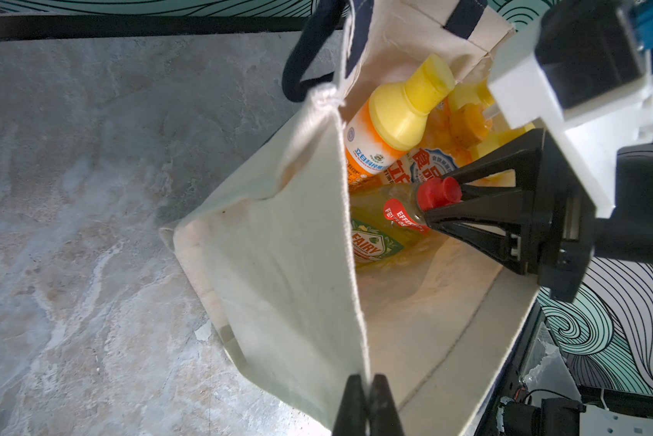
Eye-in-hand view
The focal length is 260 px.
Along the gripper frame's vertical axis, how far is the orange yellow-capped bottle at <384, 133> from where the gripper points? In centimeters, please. It's 6.2 centimeters up in the gripper's frame.
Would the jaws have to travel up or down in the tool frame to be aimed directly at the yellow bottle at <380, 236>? Move the gripper down.
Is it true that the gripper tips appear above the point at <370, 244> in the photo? No.
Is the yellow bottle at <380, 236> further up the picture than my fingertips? Yes.
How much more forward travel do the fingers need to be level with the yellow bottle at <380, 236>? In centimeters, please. 17.3 centimeters along the approach axis.
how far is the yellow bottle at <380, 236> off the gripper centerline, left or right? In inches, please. Maybe 0.7 inches to the right.
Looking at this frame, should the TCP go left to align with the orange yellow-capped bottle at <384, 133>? no
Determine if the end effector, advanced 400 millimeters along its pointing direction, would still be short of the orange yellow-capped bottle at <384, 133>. no
